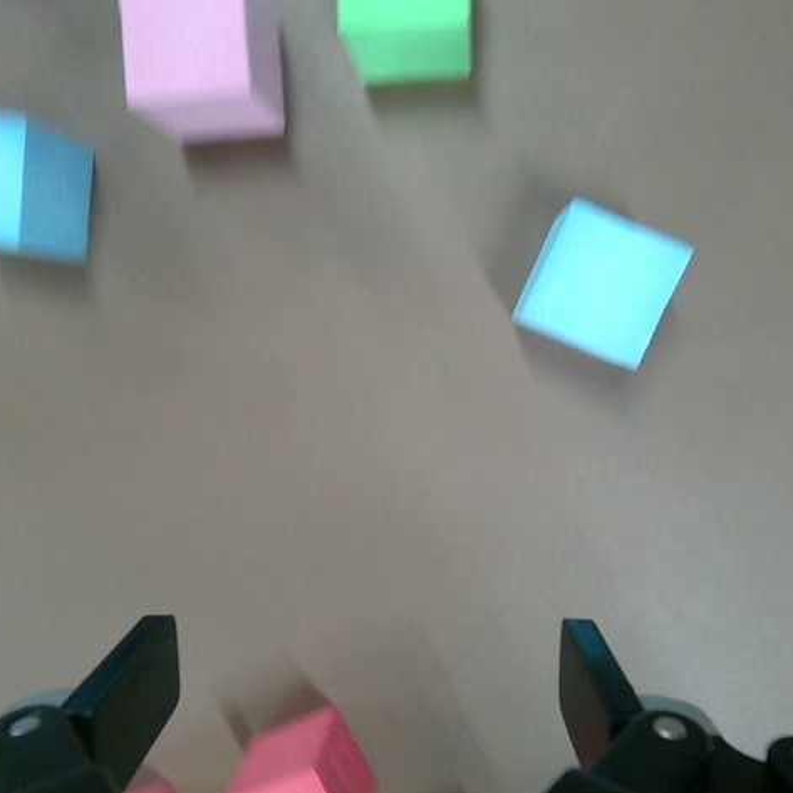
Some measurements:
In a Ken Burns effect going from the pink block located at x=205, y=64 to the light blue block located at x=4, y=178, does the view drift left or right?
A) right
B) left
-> B
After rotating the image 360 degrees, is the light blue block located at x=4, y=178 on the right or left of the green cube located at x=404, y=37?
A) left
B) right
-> A
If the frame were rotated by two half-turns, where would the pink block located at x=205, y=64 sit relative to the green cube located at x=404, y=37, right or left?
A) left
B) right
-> A
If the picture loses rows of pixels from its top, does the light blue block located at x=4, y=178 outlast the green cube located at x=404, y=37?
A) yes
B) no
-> A
